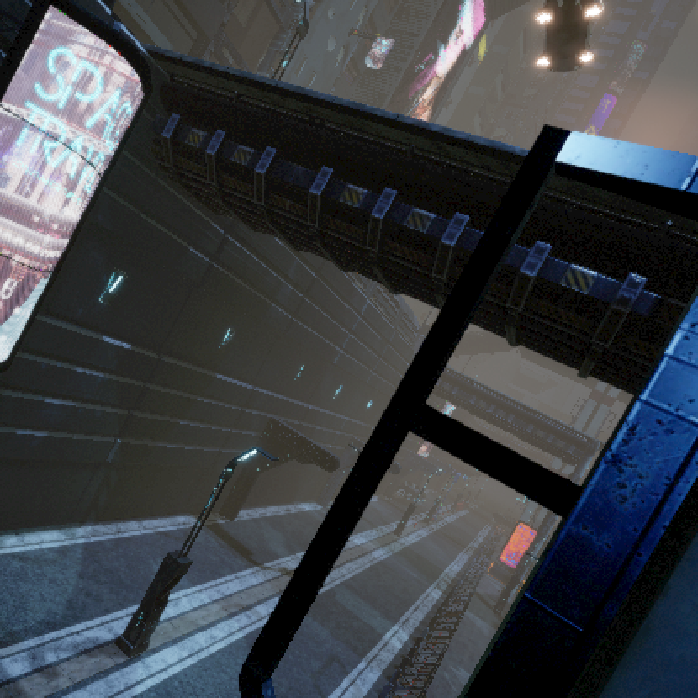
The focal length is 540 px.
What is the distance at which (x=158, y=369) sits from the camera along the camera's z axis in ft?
51.0

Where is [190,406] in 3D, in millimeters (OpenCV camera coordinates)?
(-5433, 1982, 17768)

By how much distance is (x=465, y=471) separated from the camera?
7813 centimetres

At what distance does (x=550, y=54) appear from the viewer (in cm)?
2371

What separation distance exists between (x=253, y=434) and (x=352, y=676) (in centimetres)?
1004

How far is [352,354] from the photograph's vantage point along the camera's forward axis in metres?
28.3

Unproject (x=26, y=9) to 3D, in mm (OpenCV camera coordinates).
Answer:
(-5434, -5674, 8783)

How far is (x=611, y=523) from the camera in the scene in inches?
51.9

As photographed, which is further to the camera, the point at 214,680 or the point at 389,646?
the point at 389,646

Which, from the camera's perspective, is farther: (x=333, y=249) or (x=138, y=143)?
(x=138, y=143)

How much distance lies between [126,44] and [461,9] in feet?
171

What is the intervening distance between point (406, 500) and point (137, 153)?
162 feet

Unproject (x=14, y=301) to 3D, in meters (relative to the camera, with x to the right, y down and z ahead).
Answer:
(-7.34, -1.02, 11.10)

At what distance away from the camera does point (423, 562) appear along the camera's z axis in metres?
34.7

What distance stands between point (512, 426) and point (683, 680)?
37908 millimetres

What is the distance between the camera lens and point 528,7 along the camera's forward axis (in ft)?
247

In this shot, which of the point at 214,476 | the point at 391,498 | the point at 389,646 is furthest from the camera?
the point at 391,498

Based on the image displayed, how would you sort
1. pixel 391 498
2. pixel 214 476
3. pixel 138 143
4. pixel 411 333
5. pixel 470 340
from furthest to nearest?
pixel 470 340 → pixel 391 498 → pixel 411 333 → pixel 214 476 → pixel 138 143

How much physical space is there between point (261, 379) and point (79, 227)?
1161 centimetres

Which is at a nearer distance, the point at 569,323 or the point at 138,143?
the point at 569,323

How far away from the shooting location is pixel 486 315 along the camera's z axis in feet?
32.3

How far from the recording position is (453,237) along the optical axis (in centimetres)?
900

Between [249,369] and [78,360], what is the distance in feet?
27.0
